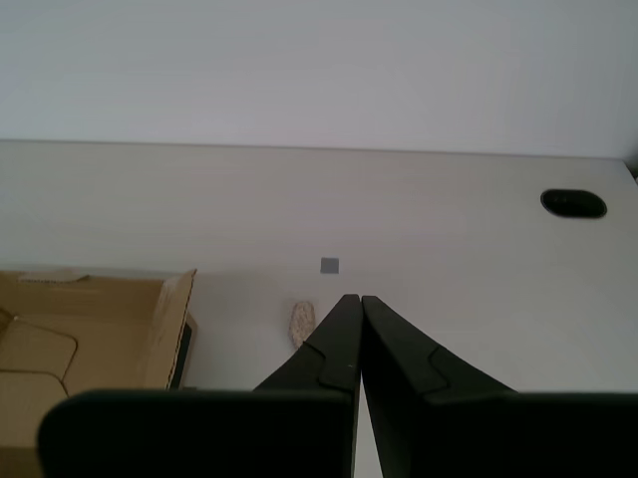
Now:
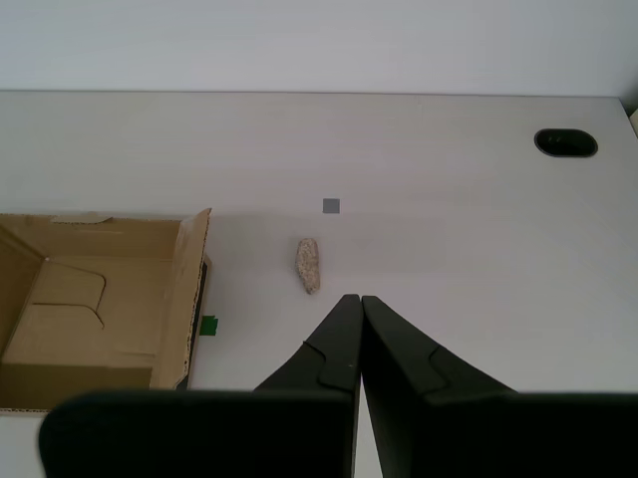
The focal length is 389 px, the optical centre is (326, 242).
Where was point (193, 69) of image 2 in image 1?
[192, 121]
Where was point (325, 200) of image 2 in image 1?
[323, 259]
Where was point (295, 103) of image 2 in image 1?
[294, 157]
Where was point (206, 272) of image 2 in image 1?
[191, 336]
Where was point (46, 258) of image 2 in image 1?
[14, 317]
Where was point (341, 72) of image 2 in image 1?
[342, 128]
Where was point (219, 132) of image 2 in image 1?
[214, 185]
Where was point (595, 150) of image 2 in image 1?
[604, 212]
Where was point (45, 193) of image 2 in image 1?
[23, 243]
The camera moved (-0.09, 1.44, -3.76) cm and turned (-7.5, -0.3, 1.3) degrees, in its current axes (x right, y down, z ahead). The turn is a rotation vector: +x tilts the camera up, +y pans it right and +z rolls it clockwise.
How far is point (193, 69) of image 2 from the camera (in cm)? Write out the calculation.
Match in image 1: (192, 121)
Lens distortion: small
Corrected for the turn = (192, 121) rotated by (7.5, 0.3, -1.3) degrees = (184, 66)
Parallax in x = 184 − 193 = -9 px, too small to triangulate
Depth ≈ 64.2 cm
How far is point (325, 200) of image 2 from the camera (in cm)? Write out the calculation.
Match in image 1: (323, 259)
Lens distortion: small
Corrected for the turn = (323, 259) rotated by (7.5, 0.3, -1.3) degrees = (325, 208)
Parallax in y = 208 − 200 = 8 px, too small to triangulate
Depth ≈ 57.1 cm
